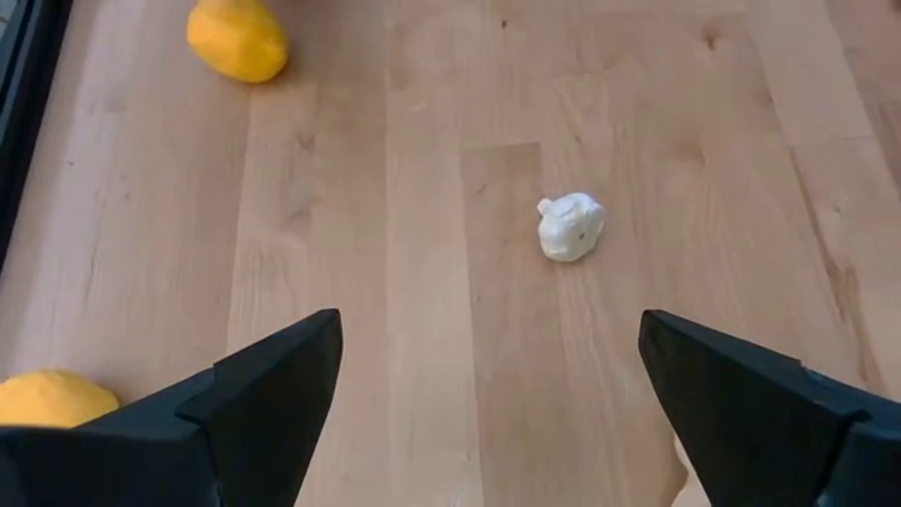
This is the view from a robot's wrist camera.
(1) As pictured, are the gripper fingers to the right or the left of the yellow lemon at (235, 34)?
Solution: right
(2) Horizontal position check: is the yellow lemon right or left of the garlic bulb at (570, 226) in the image?
Solution: left
(3) Image-space vertical direction needed to move the yellow lemon onto the garlic bulb: up or down?
Solution: down
